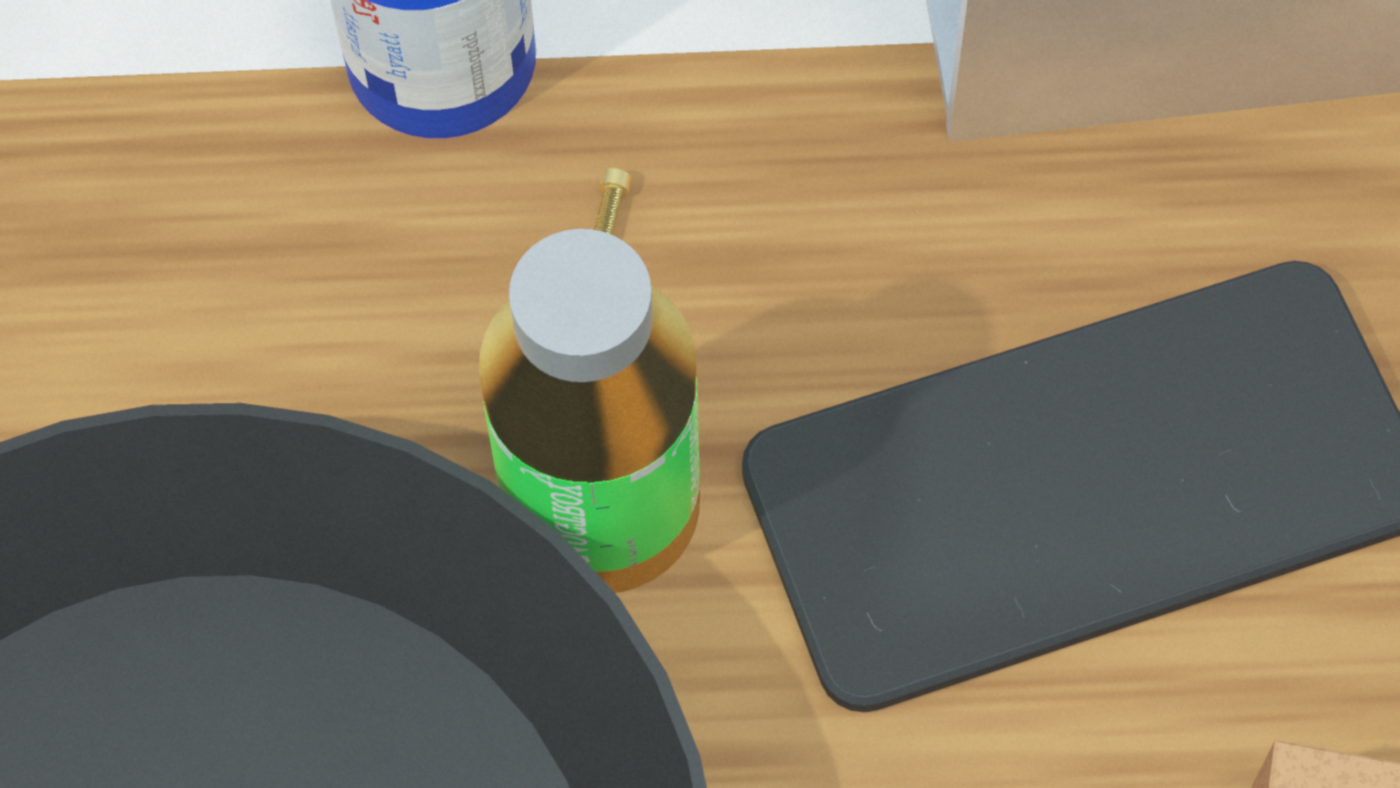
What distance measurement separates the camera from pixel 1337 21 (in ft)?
2.47

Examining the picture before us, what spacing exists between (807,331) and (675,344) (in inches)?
4.10

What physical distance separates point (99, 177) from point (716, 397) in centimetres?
17.2

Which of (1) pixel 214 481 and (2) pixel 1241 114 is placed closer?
(1) pixel 214 481

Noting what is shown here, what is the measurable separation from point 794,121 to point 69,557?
0.712ft

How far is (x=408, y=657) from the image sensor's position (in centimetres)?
72.2

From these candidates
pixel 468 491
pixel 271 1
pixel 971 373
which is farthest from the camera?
pixel 271 1

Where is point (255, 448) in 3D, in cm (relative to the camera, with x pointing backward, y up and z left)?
(-71.0, -1.3, 10.4)

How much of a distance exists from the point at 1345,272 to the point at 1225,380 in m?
0.05

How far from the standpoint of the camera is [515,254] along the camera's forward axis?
77.3 centimetres

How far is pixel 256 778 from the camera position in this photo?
71.0 cm

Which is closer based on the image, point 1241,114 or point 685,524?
point 685,524

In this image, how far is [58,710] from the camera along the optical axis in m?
0.72

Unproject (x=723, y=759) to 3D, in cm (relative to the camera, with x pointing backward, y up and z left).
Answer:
(-71.5, -8.6, -0.6)

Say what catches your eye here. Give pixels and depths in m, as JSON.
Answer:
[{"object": "phone", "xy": [1078, 484], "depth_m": 0.735}]

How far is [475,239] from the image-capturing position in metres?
0.78

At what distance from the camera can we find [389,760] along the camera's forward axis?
71.1 centimetres

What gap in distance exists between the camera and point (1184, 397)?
2.442 feet
